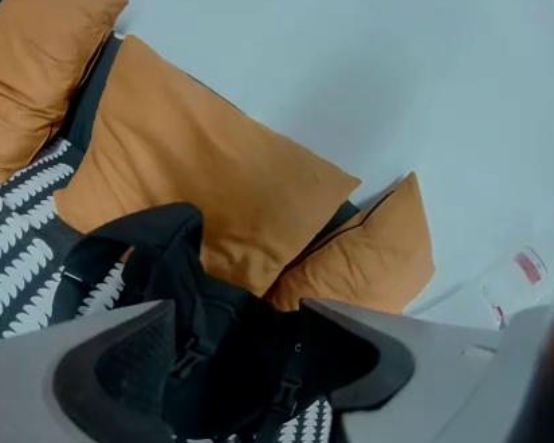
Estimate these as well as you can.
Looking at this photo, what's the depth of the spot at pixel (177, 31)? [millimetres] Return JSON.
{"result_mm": 309}
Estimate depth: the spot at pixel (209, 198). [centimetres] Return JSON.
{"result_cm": 30.8}
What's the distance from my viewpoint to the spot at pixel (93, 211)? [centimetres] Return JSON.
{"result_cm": 26.5}
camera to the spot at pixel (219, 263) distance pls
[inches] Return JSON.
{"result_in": 14.9}
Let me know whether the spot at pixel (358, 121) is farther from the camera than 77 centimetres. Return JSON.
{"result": false}
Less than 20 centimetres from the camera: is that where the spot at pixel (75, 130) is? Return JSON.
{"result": false}
